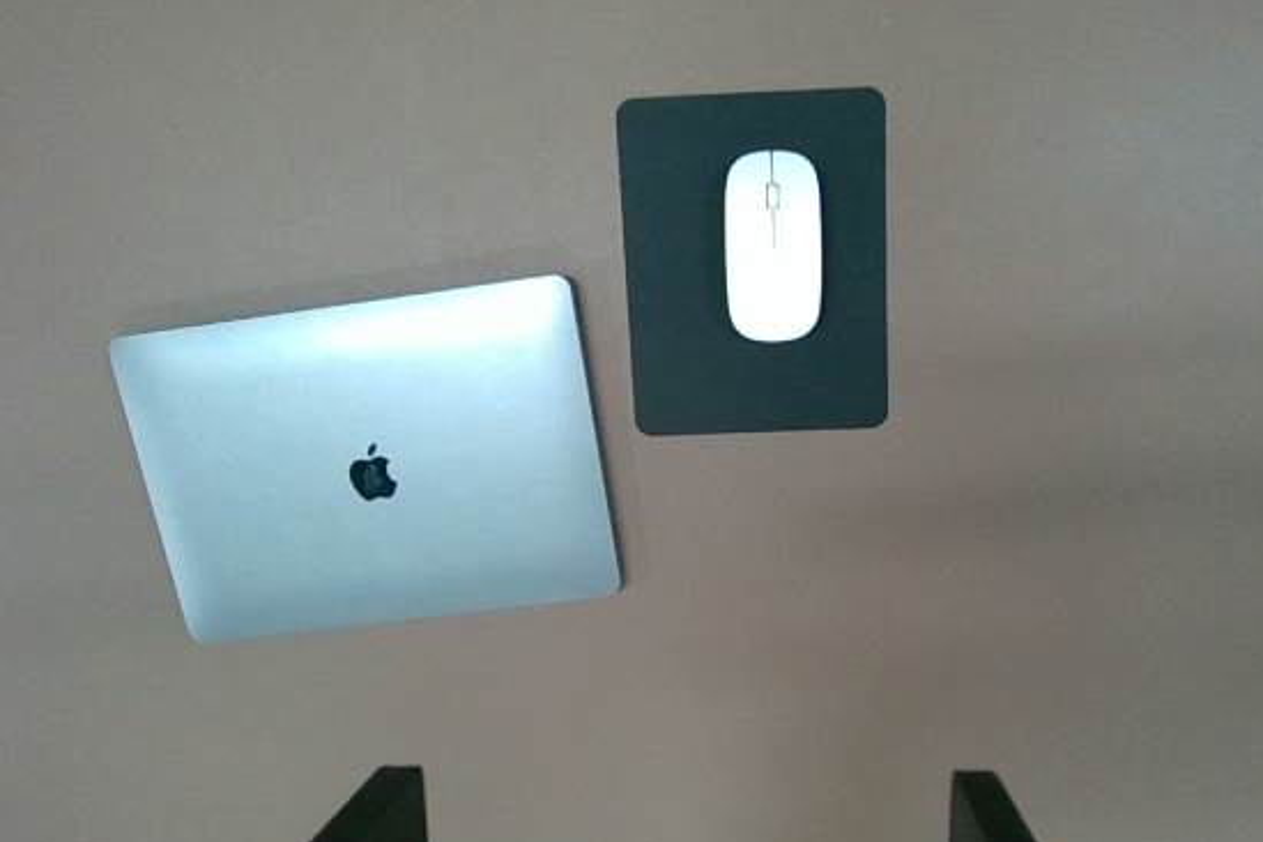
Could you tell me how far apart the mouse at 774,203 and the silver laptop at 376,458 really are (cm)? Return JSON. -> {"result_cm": 30.4}
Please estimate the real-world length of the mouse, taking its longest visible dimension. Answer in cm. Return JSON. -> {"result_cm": 11.3}
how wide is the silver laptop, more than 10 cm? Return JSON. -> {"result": true}
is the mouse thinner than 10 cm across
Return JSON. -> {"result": true}
